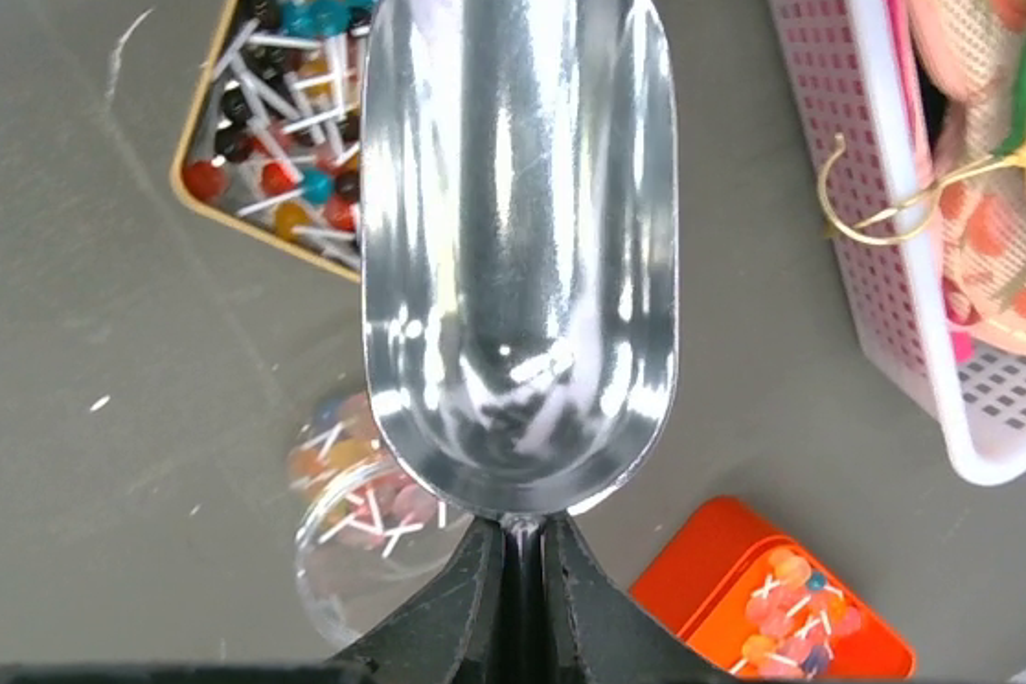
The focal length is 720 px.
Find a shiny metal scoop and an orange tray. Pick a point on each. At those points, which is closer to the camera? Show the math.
Shiny metal scoop: pixel (521, 227), depth ≈ 11.4 cm
Orange tray: pixel (697, 589), depth ≈ 40.1 cm
Comparison: 11.4 < 40.1
Closer: shiny metal scoop
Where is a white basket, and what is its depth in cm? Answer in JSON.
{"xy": [1008, 410], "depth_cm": 38.3}
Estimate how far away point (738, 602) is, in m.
0.47
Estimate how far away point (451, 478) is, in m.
0.12
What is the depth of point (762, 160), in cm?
37.2
